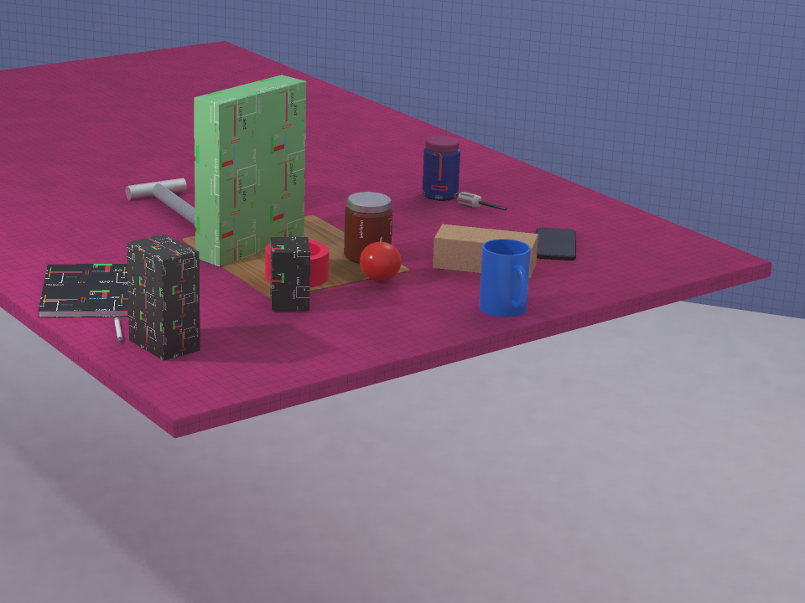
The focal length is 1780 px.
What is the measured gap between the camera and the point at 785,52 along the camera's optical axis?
4924 mm

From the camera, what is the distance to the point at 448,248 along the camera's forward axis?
2959mm

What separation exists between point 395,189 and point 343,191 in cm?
10.0

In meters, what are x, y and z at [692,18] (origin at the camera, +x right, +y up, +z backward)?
(0.809, 0.793, -4.971)

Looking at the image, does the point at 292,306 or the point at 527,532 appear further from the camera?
the point at 527,532

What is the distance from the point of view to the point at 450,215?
323.2 centimetres

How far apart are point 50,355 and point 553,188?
6.088 feet

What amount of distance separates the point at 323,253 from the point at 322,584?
1062 mm

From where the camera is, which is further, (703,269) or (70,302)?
(703,269)

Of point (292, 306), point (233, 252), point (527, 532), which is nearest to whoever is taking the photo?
point (292, 306)

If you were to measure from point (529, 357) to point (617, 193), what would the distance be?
66.1 centimetres

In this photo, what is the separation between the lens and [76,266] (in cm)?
289.5

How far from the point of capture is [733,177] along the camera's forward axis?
5.093m

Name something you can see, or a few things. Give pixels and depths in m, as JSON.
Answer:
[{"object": "screwdriver", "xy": [475, 201], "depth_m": 3.260}, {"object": "jar", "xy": [366, 223], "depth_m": 2.943}]

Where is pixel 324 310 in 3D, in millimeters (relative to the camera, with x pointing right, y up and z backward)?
(-122, -14, -2789)

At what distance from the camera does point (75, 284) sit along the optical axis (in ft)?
9.262

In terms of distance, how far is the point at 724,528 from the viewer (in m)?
3.994

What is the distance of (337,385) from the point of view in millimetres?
2559
